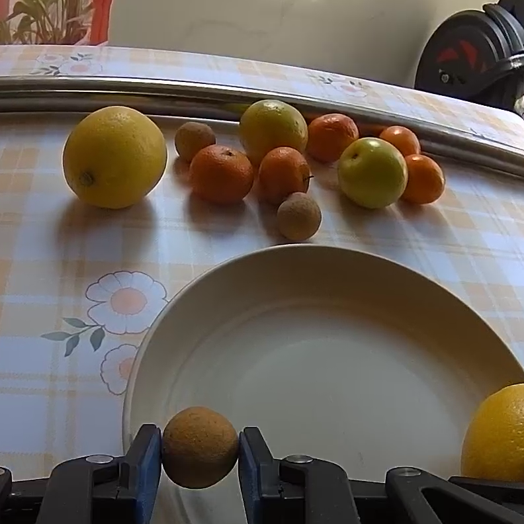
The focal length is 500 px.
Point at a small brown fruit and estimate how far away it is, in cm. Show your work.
Location: (200, 441)
Opposite edges: (199, 406), (199, 487)
Size in the image = 487 - 406 = 81 px
Actual size ≈ 2.5 cm
Distance from the camera = focal length · actual size / size in the image = 500 · 2.5 / 81 = 15.4 cm
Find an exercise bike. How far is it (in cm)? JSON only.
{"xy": [487, 56], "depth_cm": 98.3}
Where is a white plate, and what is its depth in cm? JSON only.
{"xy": [347, 354], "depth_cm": 23.0}
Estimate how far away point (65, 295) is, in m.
0.231
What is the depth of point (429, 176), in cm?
31.1
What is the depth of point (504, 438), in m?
0.157
